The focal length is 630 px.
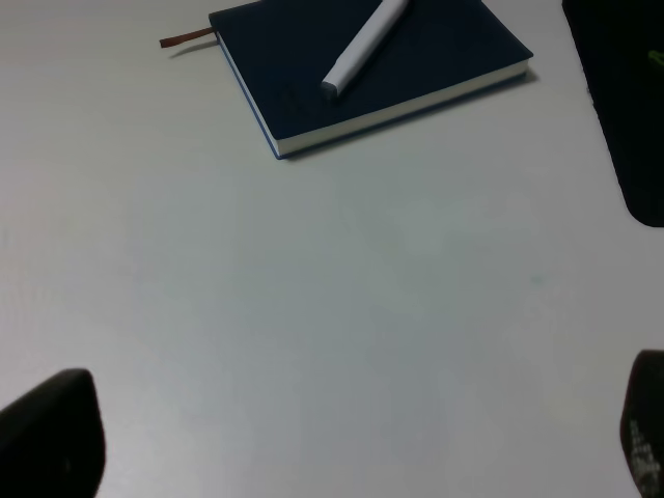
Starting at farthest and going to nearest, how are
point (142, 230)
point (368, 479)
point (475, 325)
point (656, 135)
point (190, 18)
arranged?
point (190, 18) > point (656, 135) > point (142, 230) > point (475, 325) > point (368, 479)

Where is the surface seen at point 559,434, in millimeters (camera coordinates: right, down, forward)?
(127, 105, 353)

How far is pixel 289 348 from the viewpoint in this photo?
381mm

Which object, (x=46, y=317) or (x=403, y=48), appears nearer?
(x=46, y=317)

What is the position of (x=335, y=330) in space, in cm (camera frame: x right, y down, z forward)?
(0.3, 5.2, 38.7)

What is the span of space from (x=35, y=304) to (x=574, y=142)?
0.386 m

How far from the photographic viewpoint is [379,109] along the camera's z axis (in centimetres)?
46.2

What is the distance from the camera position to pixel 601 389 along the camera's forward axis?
0.367 metres

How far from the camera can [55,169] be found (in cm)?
45.7

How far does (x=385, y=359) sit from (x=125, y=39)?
35.0 cm

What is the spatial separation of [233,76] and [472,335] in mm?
280

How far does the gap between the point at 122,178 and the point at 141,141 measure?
36 millimetres

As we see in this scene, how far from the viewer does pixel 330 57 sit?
494 millimetres

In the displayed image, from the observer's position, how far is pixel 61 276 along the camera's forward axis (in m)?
0.410

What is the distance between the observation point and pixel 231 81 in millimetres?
504

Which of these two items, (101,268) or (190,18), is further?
(190,18)

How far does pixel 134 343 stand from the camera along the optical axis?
38.4 centimetres
